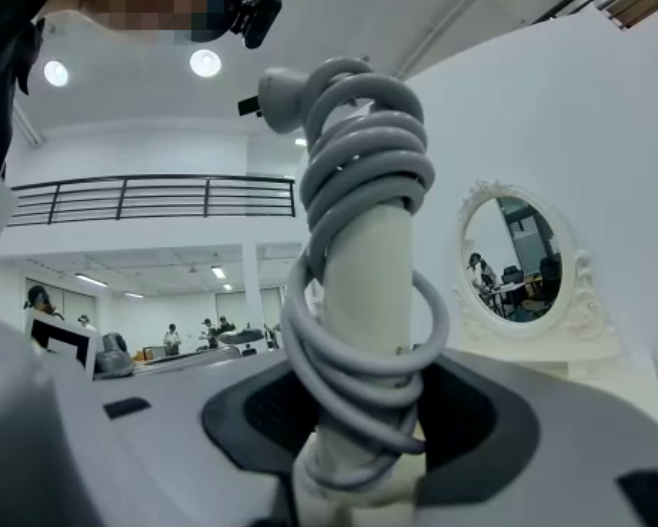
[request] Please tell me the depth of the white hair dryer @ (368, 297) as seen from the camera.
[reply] about 8.2 centimeters
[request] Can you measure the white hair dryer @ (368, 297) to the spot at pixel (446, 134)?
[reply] about 124.9 centimeters
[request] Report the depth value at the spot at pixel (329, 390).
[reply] about 7.7 centimeters
